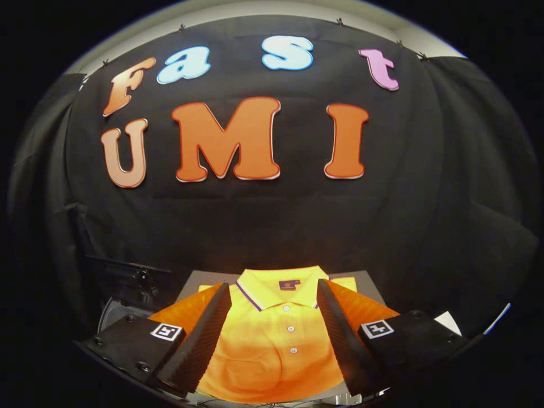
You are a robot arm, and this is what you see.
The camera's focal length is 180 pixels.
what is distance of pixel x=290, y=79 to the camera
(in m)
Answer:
Around 0.502 m
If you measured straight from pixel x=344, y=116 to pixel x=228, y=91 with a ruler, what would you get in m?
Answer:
Around 0.430 m
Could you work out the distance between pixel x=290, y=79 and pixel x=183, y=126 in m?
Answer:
Around 0.439 m
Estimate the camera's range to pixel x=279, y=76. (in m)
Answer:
Around 0.497 m
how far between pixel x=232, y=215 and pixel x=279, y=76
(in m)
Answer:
Around 0.635 m
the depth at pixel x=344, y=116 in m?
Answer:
Around 0.554 m
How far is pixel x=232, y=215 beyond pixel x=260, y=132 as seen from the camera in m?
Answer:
Around 0.113 m
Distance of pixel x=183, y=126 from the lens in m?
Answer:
Around 0.560 m
